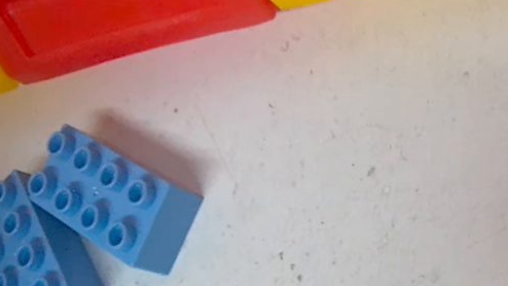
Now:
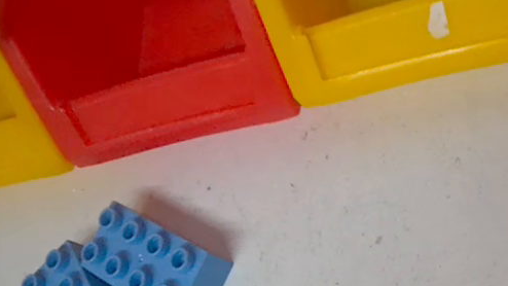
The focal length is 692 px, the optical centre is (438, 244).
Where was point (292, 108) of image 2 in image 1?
[266, 10]
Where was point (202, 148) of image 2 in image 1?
[167, 61]
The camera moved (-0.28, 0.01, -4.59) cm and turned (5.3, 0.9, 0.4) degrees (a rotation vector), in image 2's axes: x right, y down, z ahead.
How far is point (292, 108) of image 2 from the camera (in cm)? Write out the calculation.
In image 1: (266, 10)
Lens distortion: small, but non-square pixels can throw off triangulation
Depth by eye ≈ 28.7 cm
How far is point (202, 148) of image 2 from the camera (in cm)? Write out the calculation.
In image 1: (167, 61)
Lens distortion: small, but non-square pixels can throw off triangulation
Depth by eye ≈ 33.6 cm
